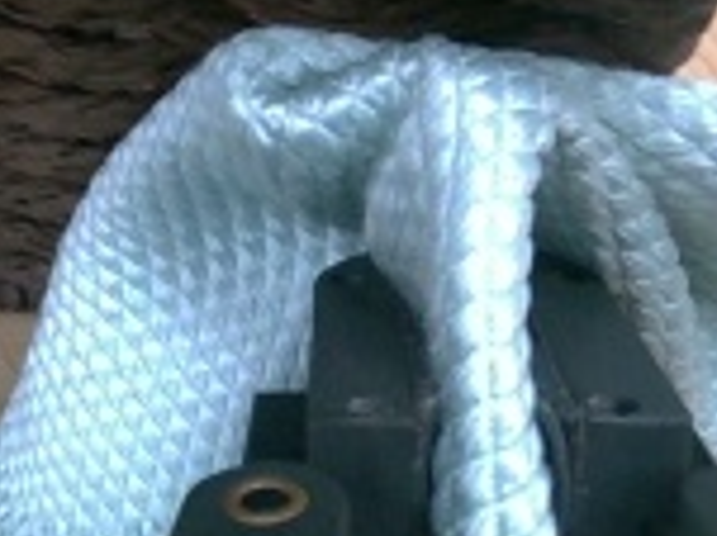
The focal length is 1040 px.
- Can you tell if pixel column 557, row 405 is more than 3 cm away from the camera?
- Yes.
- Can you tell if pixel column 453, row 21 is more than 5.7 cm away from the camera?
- Yes.
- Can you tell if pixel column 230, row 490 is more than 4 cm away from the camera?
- Yes.
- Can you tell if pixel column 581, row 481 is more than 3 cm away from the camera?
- Yes.
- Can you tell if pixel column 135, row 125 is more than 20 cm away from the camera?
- No.
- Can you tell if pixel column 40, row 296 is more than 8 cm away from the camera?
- Yes.
